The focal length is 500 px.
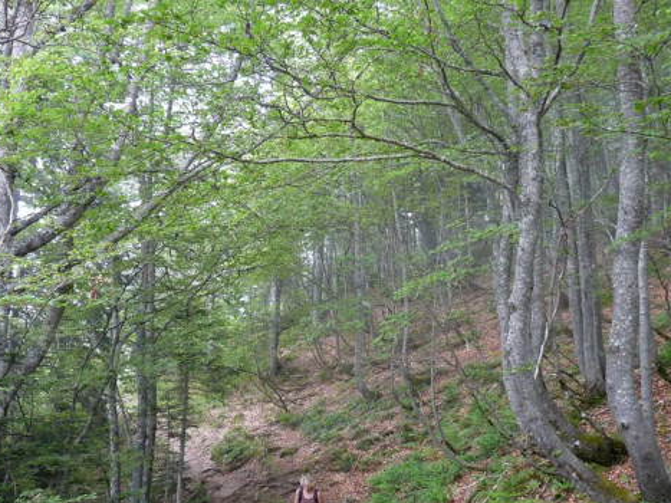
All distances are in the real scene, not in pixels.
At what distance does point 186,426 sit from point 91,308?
12.0ft

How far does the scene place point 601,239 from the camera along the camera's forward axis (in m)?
19.8

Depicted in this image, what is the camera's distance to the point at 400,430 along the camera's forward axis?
37.1ft

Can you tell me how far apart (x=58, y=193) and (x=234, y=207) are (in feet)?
10.1

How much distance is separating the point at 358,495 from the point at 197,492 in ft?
17.1

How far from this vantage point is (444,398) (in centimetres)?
1179

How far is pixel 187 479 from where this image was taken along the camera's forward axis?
13497mm

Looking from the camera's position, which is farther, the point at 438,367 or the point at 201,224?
the point at 438,367

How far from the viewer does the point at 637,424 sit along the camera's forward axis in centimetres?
431

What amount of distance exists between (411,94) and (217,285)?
18.5 ft

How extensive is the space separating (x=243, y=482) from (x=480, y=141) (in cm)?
1031

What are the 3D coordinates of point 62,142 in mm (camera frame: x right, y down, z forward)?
(-4412, -1741, 7862)

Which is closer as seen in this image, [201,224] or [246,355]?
[201,224]

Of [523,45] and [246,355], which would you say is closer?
[523,45]

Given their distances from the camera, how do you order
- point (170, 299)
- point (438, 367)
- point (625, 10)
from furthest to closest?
1. point (438, 367)
2. point (170, 299)
3. point (625, 10)

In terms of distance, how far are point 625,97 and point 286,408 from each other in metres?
13.4

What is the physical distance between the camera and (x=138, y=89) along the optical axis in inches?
360

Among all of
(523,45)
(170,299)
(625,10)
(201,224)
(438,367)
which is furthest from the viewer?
(438,367)

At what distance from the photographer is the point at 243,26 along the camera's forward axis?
209 inches

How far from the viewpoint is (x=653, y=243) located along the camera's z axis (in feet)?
39.9

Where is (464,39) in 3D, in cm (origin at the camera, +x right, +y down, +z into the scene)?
(205, -338, 840)

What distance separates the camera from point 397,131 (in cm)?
1209

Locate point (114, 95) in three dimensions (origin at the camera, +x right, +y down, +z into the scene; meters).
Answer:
(-2.77, -1.93, 6.16)
